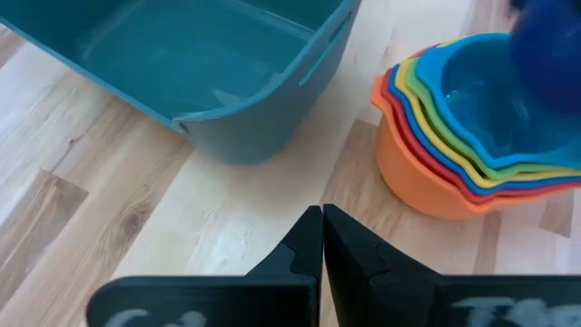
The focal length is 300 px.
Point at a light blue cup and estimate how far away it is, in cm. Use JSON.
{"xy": [515, 132], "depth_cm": 14.0}
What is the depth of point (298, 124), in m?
0.181
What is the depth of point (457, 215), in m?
0.142
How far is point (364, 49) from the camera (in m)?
0.233
